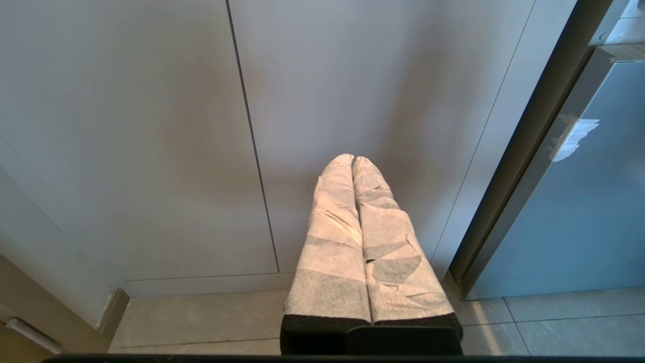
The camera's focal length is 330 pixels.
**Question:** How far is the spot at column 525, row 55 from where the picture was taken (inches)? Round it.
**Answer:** 21

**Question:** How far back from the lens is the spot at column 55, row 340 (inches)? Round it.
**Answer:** 28

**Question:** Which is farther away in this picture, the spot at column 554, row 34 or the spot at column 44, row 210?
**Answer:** spot at column 44, row 210

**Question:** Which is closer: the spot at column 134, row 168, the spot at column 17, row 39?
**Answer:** spot at column 17, row 39

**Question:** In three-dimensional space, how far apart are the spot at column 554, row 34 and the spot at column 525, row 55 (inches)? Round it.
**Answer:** 2

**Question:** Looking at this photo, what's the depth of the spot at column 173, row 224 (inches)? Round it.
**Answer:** 30

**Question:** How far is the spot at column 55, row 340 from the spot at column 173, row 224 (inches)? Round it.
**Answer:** 14

